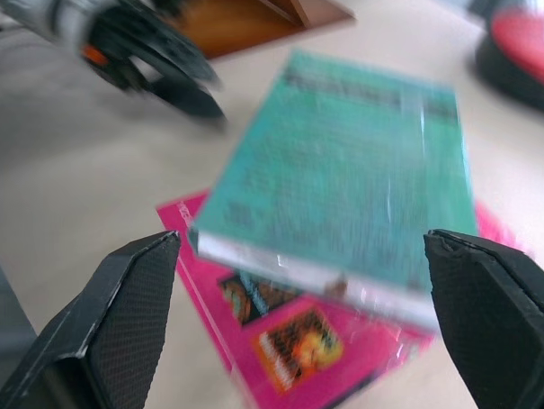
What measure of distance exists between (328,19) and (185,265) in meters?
0.43

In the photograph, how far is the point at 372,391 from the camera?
209mm

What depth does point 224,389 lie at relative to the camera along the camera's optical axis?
0.20 m

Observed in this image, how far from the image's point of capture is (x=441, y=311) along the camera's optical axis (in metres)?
0.09

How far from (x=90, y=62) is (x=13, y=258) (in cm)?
15.6

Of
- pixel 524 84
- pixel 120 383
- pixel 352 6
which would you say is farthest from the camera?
pixel 352 6

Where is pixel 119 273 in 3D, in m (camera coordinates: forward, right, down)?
(0.069, -0.030, 0.014)

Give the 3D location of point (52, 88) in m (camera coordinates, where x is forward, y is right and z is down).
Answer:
(0.336, -0.212, -0.112)

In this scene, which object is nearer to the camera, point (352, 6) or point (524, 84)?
point (524, 84)

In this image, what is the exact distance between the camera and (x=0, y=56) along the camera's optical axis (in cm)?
35.5

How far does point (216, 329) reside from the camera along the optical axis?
0.22 meters

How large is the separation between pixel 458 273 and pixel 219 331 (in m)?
0.17

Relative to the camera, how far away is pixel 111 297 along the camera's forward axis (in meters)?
0.06

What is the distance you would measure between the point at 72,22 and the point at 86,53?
0.071 feet

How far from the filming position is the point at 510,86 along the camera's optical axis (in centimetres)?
41.4

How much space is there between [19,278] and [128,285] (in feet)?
0.69

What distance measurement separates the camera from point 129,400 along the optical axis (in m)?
0.07

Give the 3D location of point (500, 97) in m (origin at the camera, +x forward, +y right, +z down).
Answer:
(0.451, 0.293, -0.137)

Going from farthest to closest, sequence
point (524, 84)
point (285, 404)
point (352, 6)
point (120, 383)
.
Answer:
point (352, 6) > point (524, 84) > point (285, 404) > point (120, 383)

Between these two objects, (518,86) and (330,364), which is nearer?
(330,364)

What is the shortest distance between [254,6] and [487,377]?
1.754 ft

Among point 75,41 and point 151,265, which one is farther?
point 75,41

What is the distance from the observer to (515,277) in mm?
68
